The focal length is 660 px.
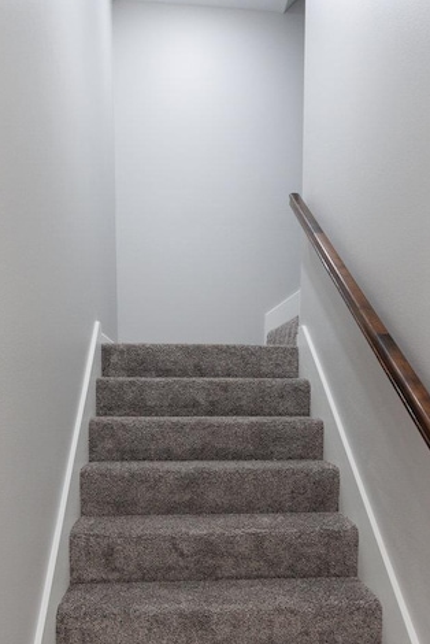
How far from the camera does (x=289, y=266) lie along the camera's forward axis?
164 inches

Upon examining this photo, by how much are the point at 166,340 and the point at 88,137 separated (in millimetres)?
1583

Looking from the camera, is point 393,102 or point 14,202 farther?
point 393,102

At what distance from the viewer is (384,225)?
1.97m

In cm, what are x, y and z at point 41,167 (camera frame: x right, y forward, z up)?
(-43, 175, 37)

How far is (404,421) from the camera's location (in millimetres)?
1711

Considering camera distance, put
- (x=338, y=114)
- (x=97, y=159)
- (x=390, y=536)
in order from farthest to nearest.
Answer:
(x=97, y=159), (x=338, y=114), (x=390, y=536)

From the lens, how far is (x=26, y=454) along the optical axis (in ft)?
4.87

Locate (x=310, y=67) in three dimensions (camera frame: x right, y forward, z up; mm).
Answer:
(386, 2897, 994)

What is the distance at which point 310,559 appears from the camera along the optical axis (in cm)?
196

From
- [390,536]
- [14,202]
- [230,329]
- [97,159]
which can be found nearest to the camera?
[14,202]

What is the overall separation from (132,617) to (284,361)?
1508mm

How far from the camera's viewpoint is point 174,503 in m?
2.18

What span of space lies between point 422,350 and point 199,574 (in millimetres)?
943

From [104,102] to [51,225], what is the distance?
5.25 ft

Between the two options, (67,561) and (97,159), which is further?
(97,159)

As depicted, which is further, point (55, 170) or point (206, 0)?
point (206, 0)

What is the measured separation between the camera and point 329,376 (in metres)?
2.47

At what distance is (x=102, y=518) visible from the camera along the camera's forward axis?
2.13 metres

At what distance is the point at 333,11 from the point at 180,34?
1.74 meters

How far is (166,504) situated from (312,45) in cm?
190

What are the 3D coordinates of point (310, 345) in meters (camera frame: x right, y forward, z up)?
(0.40, 2.76, -0.11)

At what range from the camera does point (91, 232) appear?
2.73 metres
